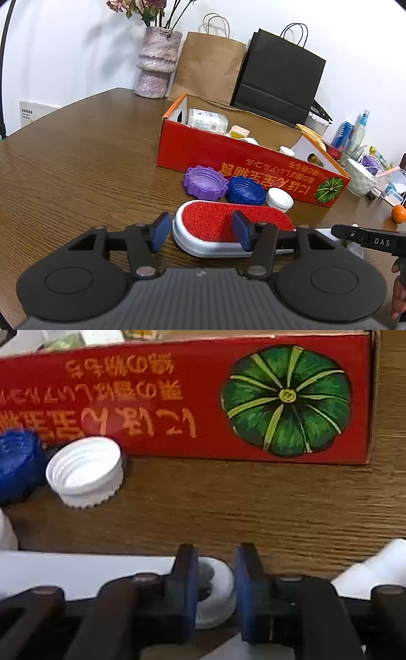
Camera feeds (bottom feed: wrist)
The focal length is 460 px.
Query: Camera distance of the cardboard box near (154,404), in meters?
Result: 0.222 m
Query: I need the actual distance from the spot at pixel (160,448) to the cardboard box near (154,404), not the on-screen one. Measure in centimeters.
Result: 3.0 cm
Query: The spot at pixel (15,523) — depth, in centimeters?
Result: 23.6 cm
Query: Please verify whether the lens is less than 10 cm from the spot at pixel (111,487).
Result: No
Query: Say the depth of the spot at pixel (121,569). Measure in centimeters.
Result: 15.3 cm
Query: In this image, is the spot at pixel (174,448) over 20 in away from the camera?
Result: No
